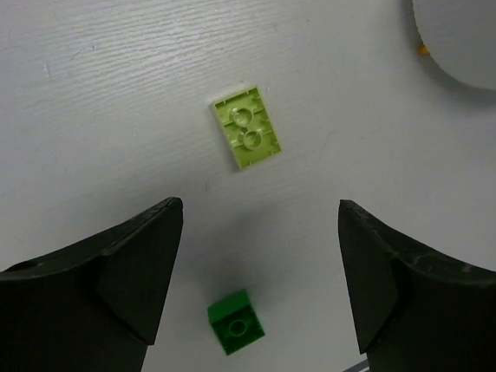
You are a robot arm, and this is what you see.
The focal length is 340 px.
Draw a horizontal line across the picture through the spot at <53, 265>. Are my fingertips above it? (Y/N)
Y
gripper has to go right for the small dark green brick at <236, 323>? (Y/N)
N
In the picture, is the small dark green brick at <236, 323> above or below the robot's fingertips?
below
